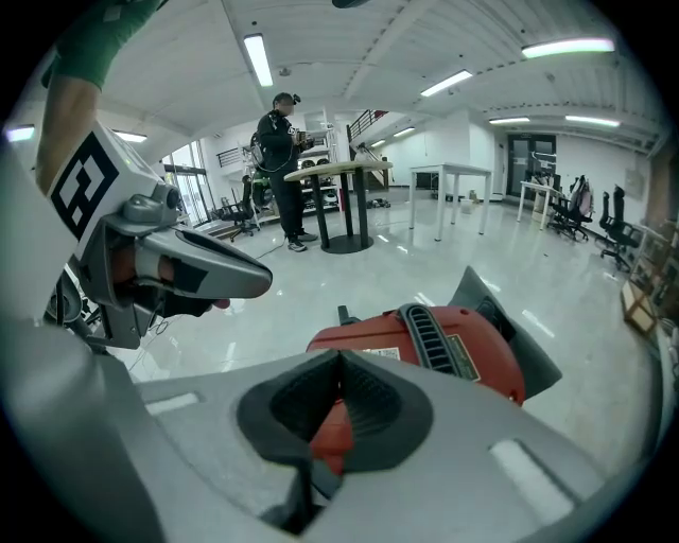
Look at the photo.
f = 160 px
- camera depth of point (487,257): 110.3 cm
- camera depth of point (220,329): 81.4 cm
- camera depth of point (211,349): 68.1 cm
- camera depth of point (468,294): 27.8 cm
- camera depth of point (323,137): 308.8 cm
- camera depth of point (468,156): 310.3 cm
